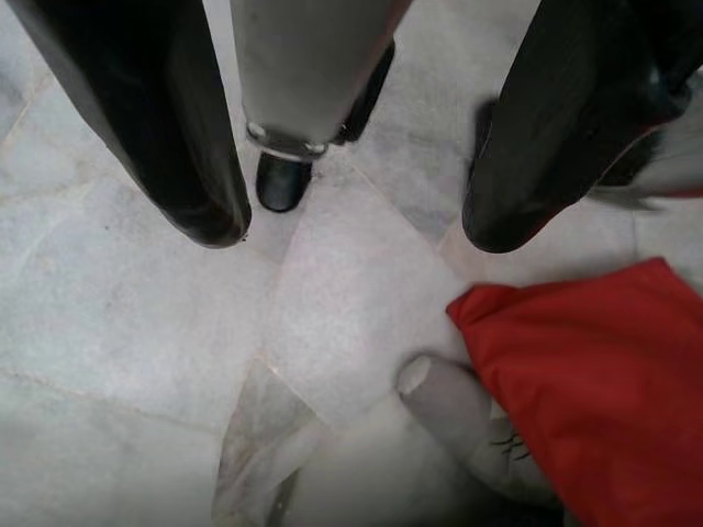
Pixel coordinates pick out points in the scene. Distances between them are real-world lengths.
distance between point 533,368 and point 412,183	30 centimeters
measured distance point 84,416 to point 190,486	17 centimeters
depth reading for point 84,416	58 centimeters
true distance point 469,270 to point 112,401	53 centimeters
point 412,183 camera range	64 centimeters
point 533,368 depth estimate	51 centimeters
distance camera to point 190,486	60 centimeters
